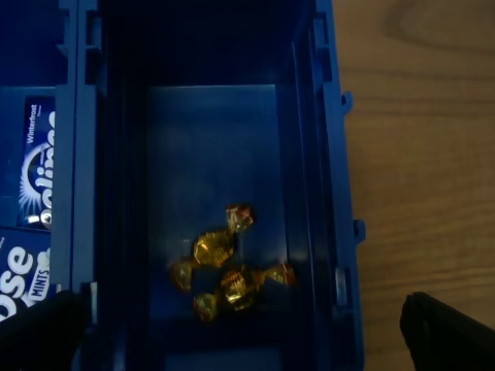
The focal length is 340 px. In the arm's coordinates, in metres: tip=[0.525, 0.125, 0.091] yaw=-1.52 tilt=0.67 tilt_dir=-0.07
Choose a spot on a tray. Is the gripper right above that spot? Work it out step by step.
Tray: at (321, 155)
Spot straight below the gripper: (232, 270)
Gap right in the picture ≈ 0.031 m
Gap up in the picture ≈ 0.051 m
Picture right, in the arm's axes = (cos(yaw), sin(yaw)) = (cos(-1.52), sin(-1.52)) = (0.051, -0.999)
Picture up, in the arm's axes = (-sin(yaw), cos(yaw)) = (0.999, 0.051)
Move = gap right · picture right + gap up · picture up = 0.031 · (0.051, -0.999) + 0.051 · (0.999, 0.051) = (0.053, -0.028) m
Target = tip + move = (0.525, 0.125) + (0.053, -0.028) = (0.578, 0.097) m
Length of the move = √(0.053² + (-0.028)²) = 0.060 m
Lined up (within 0.02 m)? 0.060 ≥ 0.02, so no
